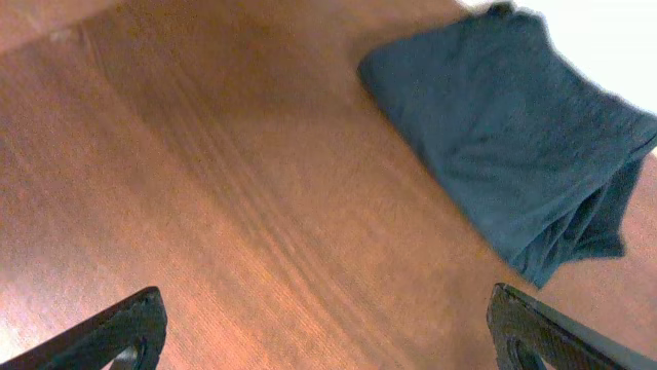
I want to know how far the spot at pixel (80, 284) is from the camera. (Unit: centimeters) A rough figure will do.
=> About 26cm from the camera.
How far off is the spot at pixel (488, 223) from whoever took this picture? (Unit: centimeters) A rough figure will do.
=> About 30cm from the camera.
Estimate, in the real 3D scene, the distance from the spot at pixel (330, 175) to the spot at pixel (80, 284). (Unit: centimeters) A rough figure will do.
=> Best guess: 22cm.
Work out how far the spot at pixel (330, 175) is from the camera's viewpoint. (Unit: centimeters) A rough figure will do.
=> The spot at pixel (330, 175) sits about 33cm away.
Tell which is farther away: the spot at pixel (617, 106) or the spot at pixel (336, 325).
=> It would be the spot at pixel (617, 106).
